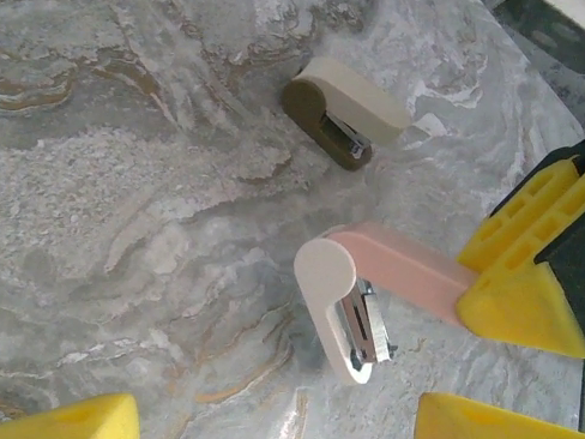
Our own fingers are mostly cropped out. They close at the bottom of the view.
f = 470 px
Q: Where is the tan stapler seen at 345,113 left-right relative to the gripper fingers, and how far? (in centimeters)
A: Right by 3.6 cm
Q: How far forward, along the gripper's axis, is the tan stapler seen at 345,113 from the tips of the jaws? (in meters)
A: ~0.187 m
